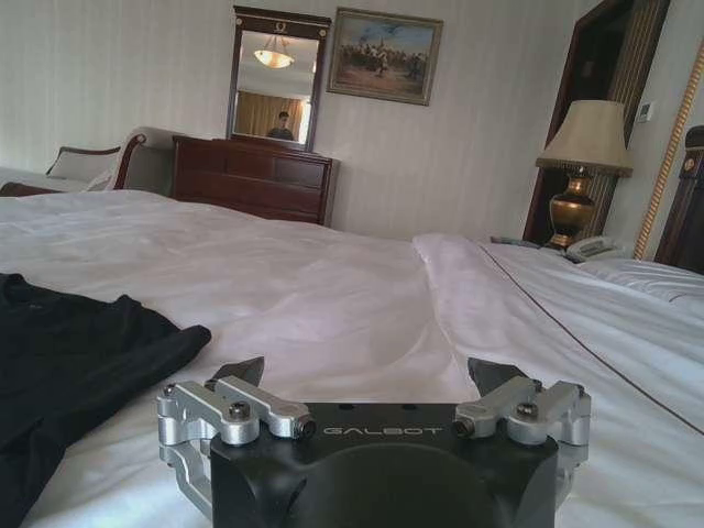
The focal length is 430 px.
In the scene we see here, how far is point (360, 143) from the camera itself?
344.1cm

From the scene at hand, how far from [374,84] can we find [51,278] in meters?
3.115

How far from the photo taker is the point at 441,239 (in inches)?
51.83

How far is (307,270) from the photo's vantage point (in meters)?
0.889

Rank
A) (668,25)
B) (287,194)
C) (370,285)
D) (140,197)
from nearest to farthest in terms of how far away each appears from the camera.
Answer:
(370,285), (140,197), (668,25), (287,194)

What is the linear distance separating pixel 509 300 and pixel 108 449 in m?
0.636

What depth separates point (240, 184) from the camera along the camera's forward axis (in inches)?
121.98

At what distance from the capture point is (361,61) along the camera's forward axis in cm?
328.9

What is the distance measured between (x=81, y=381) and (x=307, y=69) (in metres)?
3.343

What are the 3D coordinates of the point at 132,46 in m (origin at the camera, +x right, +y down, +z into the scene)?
(-1.717, -1.769, 3.413)

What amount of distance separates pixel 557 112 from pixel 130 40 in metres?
3.365

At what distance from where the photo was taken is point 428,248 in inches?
50.02

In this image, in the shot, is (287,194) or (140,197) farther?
(287,194)

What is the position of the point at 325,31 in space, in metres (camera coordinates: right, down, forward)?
(-0.166, -1.786, 3.234)

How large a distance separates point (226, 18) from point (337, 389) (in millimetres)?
3650

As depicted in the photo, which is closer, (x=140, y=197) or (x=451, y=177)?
(x=140, y=197)

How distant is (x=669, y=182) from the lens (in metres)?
1.800

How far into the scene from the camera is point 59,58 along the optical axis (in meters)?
3.478

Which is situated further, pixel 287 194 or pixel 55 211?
pixel 287 194

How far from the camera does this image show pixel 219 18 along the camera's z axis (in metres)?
3.312

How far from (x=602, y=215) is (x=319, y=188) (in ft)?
5.793

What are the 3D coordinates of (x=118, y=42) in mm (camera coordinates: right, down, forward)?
(-1833, -1806, 3415)

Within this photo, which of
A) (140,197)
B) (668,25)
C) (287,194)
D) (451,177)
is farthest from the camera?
(451,177)
